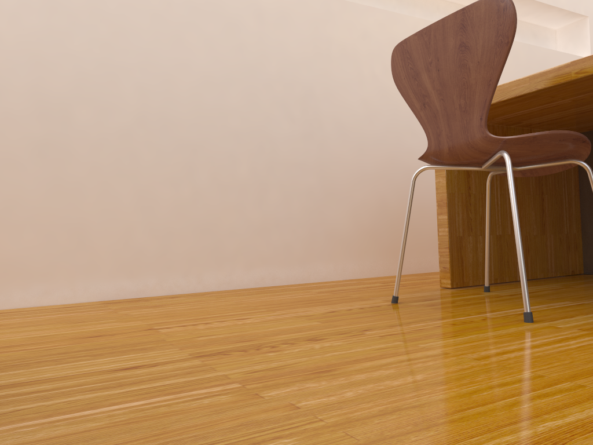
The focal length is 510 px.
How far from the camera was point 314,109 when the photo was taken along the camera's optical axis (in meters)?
2.13

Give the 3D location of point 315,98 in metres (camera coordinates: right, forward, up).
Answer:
(0.08, 2.13, 0.52)

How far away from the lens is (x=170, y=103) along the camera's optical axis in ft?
6.02

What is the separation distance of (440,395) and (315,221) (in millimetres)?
1539

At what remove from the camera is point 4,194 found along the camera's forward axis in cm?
157

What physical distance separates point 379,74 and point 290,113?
0.51 metres

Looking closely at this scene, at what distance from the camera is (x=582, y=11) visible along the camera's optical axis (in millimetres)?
3101

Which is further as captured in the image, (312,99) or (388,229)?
(388,229)

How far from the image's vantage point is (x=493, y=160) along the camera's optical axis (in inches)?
46.9

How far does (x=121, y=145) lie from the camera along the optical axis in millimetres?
1744

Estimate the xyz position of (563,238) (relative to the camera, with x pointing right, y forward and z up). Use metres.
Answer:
(1.03, 1.97, -0.06)

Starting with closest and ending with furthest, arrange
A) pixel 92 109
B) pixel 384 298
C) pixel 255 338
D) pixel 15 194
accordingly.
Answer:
pixel 255 338 → pixel 384 298 → pixel 15 194 → pixel 92 109

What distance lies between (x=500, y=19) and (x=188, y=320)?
96 cm

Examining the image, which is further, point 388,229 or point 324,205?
point 388,229

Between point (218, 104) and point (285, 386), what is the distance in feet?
4.79

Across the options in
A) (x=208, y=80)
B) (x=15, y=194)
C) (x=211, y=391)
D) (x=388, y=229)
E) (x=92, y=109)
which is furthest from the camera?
(x=388, y=229)

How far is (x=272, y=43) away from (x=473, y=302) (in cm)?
129

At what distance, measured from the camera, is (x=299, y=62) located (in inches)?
82.9

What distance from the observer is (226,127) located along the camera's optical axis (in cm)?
193

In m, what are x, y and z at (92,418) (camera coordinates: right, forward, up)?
(-0.22, 0.55, -0.21)

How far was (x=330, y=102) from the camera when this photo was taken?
217cm

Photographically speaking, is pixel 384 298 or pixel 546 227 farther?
pixel 546 227

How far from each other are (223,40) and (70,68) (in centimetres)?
56
